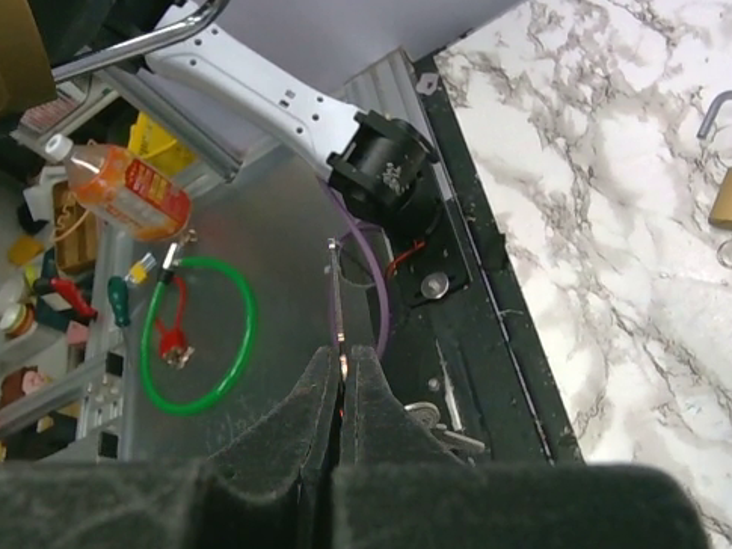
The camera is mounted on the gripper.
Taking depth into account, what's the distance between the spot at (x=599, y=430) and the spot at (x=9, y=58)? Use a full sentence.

The straight-line distance between the spot at (x=599, y=430) and the spot at (x=9, y=58) is 0.444 metres.

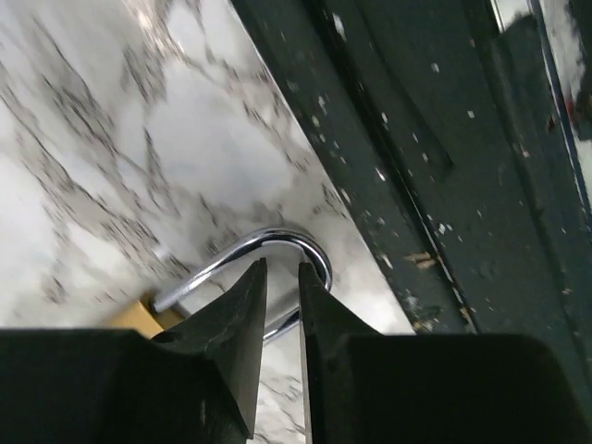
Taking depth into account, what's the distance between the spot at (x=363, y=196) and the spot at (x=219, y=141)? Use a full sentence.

The straight-line distance between the spot at (x=363, y=196) and the spot at (x=219, y=141) is 0.059 metres.

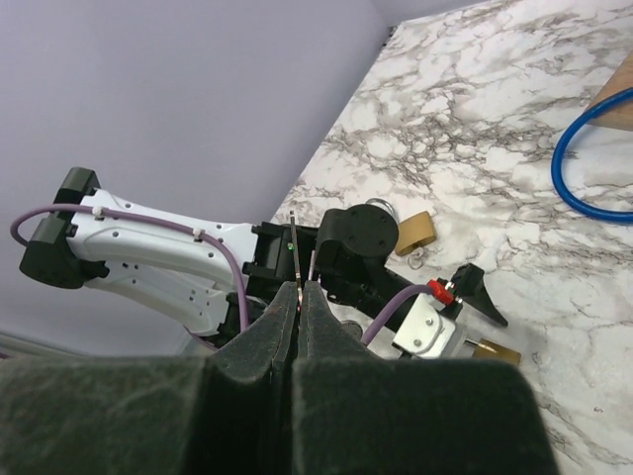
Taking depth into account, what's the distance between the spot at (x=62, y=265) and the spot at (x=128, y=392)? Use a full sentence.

The straight-line distance between the spot at (x=62, y=265) and the spot at (x=128, y=392) is 0.428 metres.

